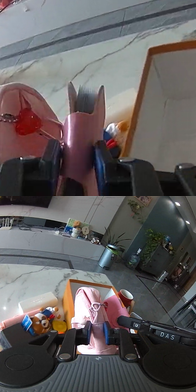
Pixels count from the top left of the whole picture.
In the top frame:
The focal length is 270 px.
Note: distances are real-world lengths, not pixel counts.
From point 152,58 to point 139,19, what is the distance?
1354 millimetres

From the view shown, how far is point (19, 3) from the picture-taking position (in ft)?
6.76

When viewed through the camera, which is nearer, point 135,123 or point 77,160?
point 77,160

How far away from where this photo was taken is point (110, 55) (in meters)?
0.69

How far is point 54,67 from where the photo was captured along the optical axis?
29.68 inches

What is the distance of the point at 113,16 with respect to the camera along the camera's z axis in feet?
6.16

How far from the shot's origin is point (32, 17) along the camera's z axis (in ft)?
6.87

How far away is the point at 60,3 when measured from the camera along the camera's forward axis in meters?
1.98

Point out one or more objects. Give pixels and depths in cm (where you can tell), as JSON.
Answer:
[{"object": "pink notebook", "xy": [85, 124], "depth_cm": 13.4}, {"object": "pouch", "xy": [6, 117]}]

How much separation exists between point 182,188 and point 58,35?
6.621 feet

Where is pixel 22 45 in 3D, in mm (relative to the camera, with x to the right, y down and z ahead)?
(-618, -429, 2168)

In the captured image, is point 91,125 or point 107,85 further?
point 107,85

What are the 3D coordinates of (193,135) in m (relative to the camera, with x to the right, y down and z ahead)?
(0.148, 0.059, 0.404)

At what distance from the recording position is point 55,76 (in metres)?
0.72

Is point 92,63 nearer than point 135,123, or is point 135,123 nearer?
point 135,123

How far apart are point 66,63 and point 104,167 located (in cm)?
66.2

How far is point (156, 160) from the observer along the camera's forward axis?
399mm

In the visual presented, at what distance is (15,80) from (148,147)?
542mm
